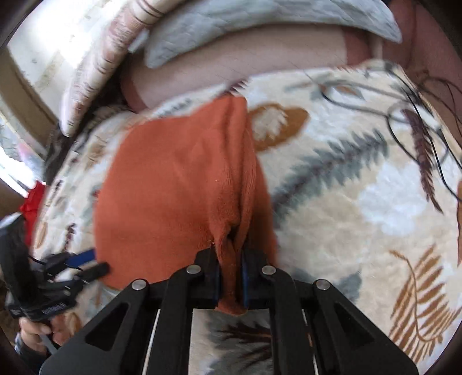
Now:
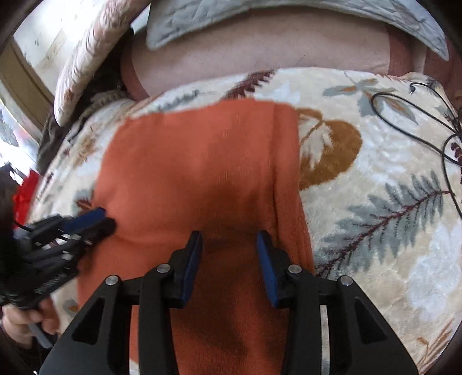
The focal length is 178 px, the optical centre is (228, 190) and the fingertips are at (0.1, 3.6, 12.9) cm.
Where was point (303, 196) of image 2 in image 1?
[266, 156]
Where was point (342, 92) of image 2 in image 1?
[299, 87]
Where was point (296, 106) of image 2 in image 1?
[262, 102]
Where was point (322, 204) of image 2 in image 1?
[279, 159]
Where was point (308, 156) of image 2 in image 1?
[270, 133]
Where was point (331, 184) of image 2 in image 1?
[285, 146]
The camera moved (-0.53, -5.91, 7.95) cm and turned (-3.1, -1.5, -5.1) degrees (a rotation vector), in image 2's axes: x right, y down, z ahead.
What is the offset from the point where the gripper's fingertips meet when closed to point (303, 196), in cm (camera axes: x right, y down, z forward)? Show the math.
Match in image 1: (266, 156)
Lens distortion: small
With the camera's turn undone = (266, 156) rotated by (3.1, 1.5, 5.1) degrees = (275, 149)
Disparity in y = 149 - 196 = -47 px
Pixels from centre = 149 - 190 = -41 px
Depth = (focal length * move down - pixels from centre * move ahead) / disparity = (178 * (-5.91) - (-41) * 7.95) / (-47) = (-1051.98 - (-325.95)) / (-47) = -726.03 / (-47) = 15.4 cm
Right of the camera ~ 6.9 cm
Down from the camera ~ 0.6 cm
From the fingertips = (right, down, depth) - fingertips = (6.9, 0.6, 15.4) - (0.1, 3.6, 12.9) = (6.8, -3.0, 2.5) cm
Between the fingers? no
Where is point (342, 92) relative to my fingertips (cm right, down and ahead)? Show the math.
Match in image 1: (299, 87)
Lens distortion: too large to triangulate
Depth by eye ~ 19.9 cm
Right of the camera ~ 17.3 cm
Down from the camera ~ -14.8 cm
From the fingertips = (right, down, depth) - fingertips = (17.3, -14.8, 19.9) - (0.1, 3.6, 12.9) = (17.2, -18.4, 7.0) cm
Between the fingers? no
